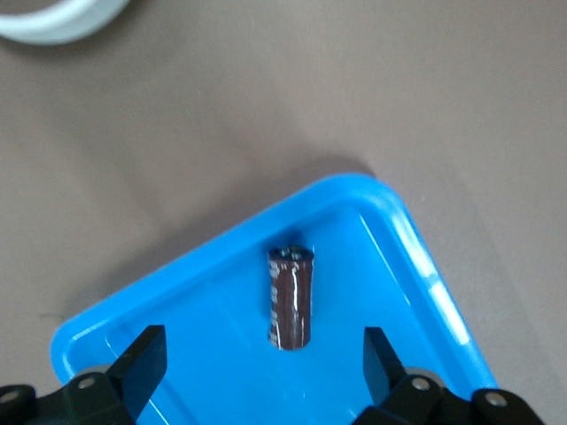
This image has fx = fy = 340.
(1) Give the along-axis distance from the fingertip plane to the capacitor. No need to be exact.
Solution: Around 5 centimetres.
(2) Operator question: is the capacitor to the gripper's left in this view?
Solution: Nope.
